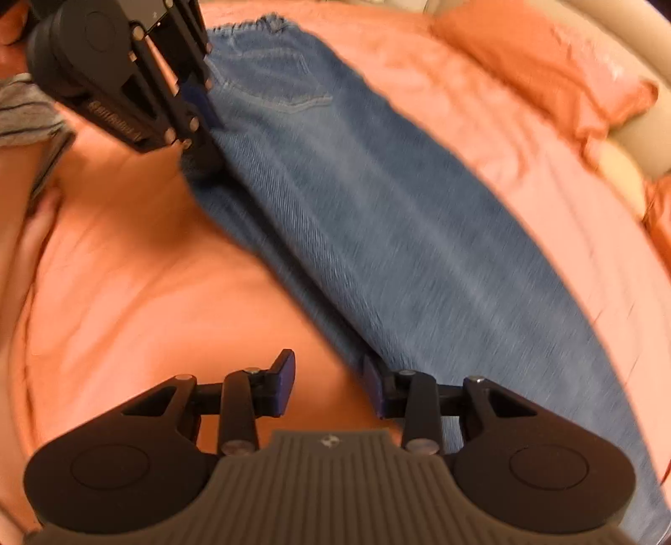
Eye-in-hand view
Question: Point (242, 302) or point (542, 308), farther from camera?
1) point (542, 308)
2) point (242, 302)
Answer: 1

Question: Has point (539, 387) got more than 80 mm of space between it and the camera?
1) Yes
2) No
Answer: 1

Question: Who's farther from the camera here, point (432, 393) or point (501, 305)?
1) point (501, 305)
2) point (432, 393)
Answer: 1

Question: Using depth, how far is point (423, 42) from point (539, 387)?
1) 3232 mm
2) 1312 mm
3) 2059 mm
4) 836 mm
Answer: 4

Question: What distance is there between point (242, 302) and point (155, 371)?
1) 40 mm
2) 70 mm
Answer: 2

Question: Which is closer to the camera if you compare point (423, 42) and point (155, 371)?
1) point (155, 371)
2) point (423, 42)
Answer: 1

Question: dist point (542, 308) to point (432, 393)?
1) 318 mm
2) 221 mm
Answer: 2

